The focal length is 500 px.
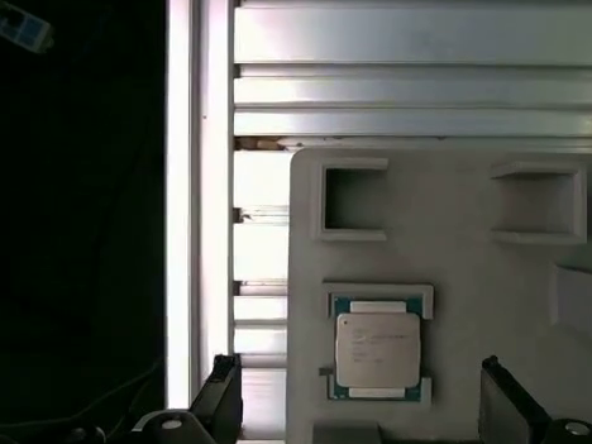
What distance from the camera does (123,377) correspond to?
1152 mm

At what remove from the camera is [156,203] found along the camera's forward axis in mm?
1129

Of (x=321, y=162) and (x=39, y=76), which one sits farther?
(x=39, y=76)

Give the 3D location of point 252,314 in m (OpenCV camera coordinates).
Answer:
(-0.024, 0.051, 0.281)

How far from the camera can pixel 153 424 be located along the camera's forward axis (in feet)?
0.356

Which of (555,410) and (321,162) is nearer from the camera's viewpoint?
(321,162)

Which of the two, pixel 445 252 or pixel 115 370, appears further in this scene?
pixel 115 370

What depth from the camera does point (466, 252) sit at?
0.264 metres

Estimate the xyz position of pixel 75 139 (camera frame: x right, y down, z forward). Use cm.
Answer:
(-48.6, -18.3, 113.3)

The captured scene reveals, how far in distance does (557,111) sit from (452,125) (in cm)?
5.9

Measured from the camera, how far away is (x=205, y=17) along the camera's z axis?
0.279m

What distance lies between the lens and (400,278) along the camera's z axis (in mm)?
267

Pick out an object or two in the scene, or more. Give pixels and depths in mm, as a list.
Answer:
- cpu (378,351): 254 mm
- pale grey plate (473,272): 264 mm
- ribbed aluminium table (461,43): 268 mm

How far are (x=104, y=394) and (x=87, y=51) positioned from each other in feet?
2.506

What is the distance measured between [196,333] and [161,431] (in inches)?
7.15

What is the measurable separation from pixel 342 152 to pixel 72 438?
0.197 meters

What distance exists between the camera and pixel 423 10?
270mm

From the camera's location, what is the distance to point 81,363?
3.794ft
